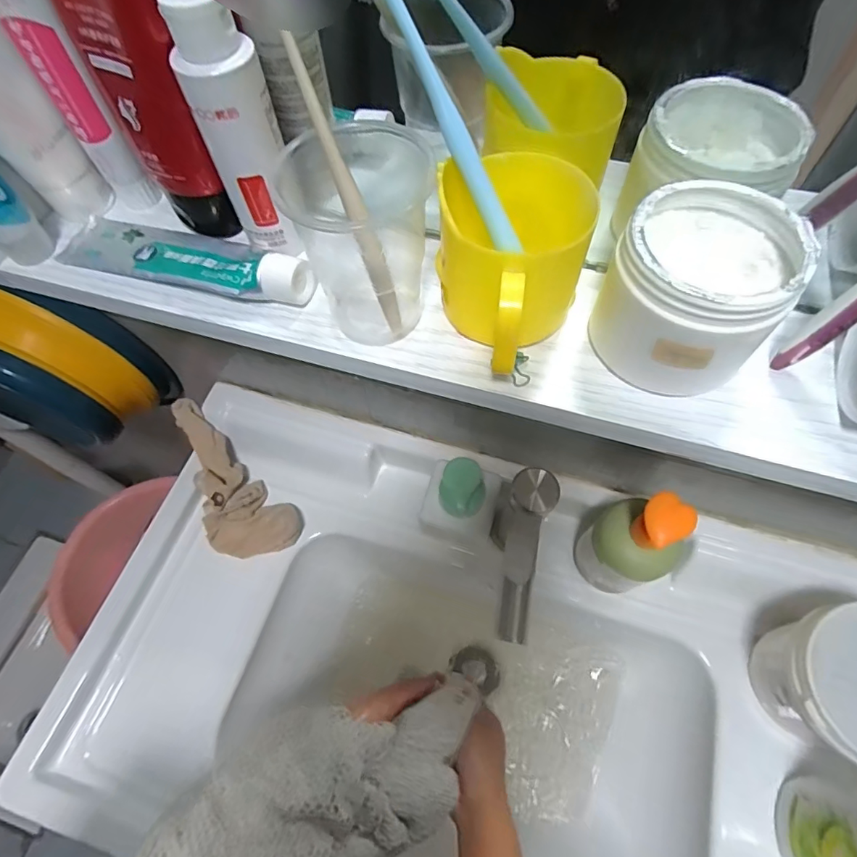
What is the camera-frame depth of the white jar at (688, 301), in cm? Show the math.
Edges: (752, 188), (649, 393)
Actual span across the line of sight ~ 11.0 cm
Span in the image = sqrt((752 - 649)**2 + (393 - 188)**2) = 229 px
Focal length ~ 500 px
Distance from the camera = focal length * actual span / span in the image = 500 * 11.0 / 229 = 24.0 cm
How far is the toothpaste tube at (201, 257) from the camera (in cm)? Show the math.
Edges: (72, 239), (316, 288)
Actual span across the line of sight ~ 14.8 cm
Span in the image = sqrt((316 - 72)**2 + (288 - 239)**2) = 249 px
Distance from the camera = focal length * actual span / span in the image = 500 * 14.8 / 249 = 29.7 cm
